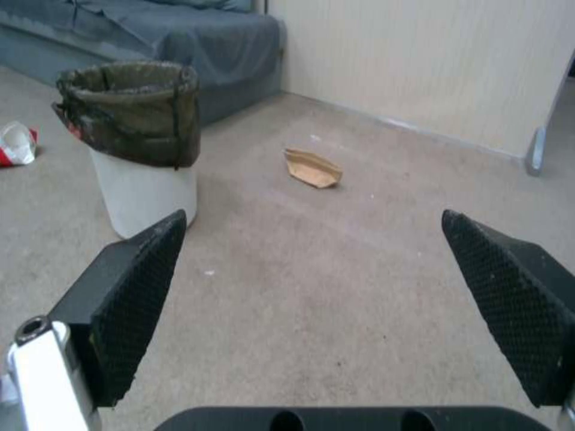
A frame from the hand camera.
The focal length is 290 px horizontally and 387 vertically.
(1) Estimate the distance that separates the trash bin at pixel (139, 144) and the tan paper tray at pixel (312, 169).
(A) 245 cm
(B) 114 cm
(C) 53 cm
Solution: C
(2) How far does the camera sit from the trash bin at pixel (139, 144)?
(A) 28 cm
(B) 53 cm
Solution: B
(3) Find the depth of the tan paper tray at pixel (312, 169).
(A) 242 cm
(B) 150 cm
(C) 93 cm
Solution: C
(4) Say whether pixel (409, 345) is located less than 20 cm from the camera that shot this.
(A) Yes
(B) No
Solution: B
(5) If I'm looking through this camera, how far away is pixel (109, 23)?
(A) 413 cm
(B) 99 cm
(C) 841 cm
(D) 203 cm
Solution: B
